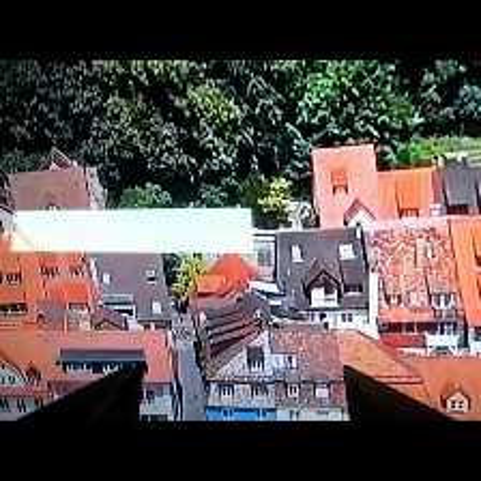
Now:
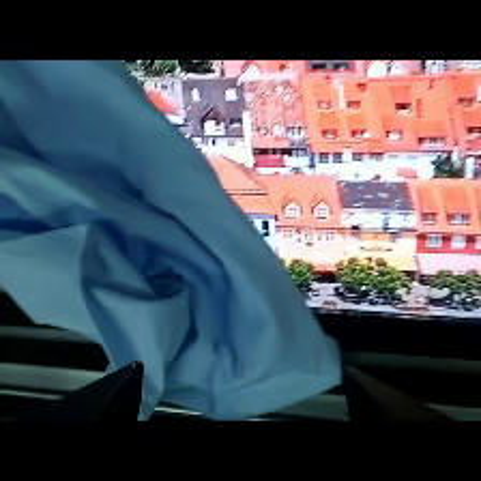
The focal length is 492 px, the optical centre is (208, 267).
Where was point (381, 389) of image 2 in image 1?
on the gripper
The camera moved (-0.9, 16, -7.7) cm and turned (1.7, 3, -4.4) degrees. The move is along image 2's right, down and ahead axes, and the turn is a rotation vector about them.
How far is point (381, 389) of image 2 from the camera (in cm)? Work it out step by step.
Match in image 1: it moves with the camera, so can't triangulate
Estimated depth ≈ 16.4 cm
